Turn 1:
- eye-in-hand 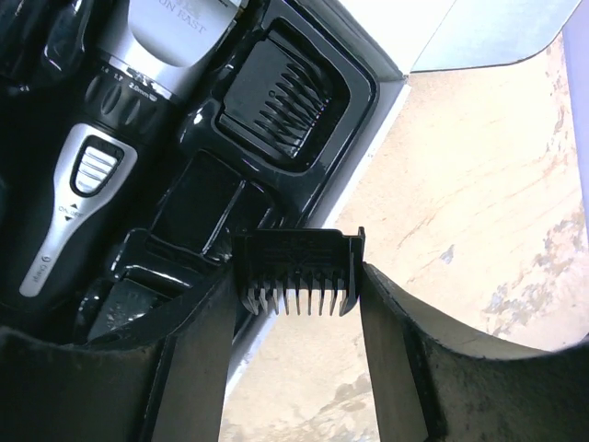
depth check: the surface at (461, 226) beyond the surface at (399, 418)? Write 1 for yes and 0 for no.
1

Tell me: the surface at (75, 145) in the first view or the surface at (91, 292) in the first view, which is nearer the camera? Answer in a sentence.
The surface at (75, 145) in the first view is closer.

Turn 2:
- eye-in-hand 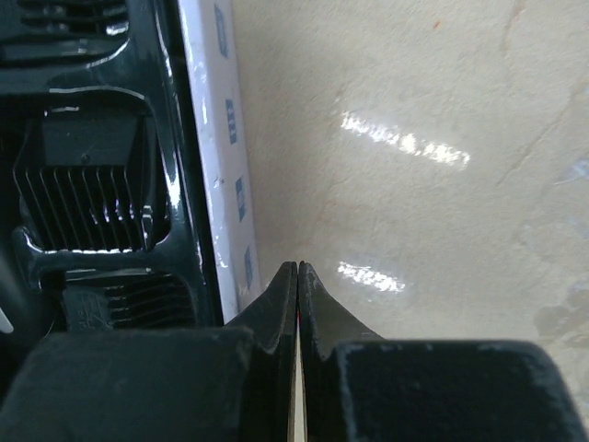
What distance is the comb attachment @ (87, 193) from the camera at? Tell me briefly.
11.9 cm.

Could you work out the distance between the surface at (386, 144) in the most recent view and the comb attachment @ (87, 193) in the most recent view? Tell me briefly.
Straight line: 12.3 cm.

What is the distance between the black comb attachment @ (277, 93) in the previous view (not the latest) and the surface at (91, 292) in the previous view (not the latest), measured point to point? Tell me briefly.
About 12.0 cm, straight-line.

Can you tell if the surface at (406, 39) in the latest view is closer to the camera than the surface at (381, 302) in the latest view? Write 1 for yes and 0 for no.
1

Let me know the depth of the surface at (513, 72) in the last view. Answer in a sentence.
The camera is 15.7 cm from the surface at (513, 72) in the last view.

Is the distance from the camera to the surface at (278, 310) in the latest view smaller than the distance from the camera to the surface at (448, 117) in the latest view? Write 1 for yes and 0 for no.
1

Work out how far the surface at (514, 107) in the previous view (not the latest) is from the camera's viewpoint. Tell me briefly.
30.0 cm or so.

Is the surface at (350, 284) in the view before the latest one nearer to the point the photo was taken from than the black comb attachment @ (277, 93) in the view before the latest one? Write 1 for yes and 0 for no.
1

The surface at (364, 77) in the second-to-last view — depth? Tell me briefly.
Around 16.9 cm.

